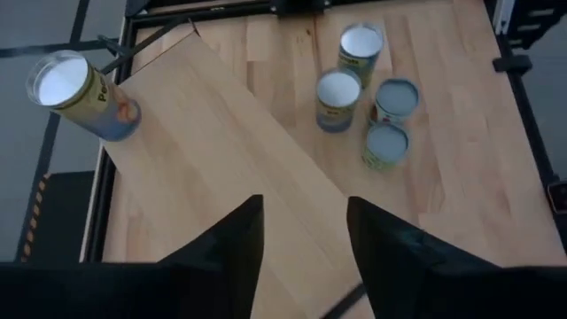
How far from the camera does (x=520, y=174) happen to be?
0.45 m

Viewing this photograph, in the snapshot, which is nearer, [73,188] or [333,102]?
[333,102]

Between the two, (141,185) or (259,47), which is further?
(259,47)

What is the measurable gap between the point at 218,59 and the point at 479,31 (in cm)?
49.5

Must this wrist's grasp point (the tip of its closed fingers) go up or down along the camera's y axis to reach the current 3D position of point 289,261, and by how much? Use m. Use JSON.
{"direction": "down", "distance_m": 0.089}

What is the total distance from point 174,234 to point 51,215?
1.47m

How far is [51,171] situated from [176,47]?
4.971 ft

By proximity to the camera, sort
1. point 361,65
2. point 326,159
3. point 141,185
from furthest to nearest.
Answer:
point 326,159, point 361,65, point 141,185

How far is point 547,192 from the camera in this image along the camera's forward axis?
433 mm

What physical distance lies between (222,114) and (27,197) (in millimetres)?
1651

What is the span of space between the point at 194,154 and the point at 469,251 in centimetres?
42.4

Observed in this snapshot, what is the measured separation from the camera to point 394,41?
0.55m

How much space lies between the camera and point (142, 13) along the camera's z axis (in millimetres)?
620

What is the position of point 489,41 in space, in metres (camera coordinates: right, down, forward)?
(0.383, -0.227, 0.532)

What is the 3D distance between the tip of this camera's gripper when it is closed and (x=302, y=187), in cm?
22.5

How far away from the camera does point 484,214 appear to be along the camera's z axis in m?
0.44

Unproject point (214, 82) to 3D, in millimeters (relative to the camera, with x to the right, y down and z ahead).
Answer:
(-96, -108, 390)

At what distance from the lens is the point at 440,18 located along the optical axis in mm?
557

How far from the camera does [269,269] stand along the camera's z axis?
0.31m

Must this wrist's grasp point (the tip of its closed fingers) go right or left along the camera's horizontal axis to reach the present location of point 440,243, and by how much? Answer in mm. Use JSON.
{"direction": "right", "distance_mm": 28}

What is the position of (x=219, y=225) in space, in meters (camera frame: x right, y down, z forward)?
(-0.018, 0.017, 0.076)

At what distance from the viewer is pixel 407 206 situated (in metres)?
0.46

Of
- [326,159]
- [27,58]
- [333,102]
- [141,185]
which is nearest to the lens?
[141,185]

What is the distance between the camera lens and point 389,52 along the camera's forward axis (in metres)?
0.55

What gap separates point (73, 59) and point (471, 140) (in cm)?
57.1

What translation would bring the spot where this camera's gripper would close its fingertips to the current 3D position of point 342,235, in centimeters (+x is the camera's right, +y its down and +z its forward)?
(5.2, 6.1, 20.4)
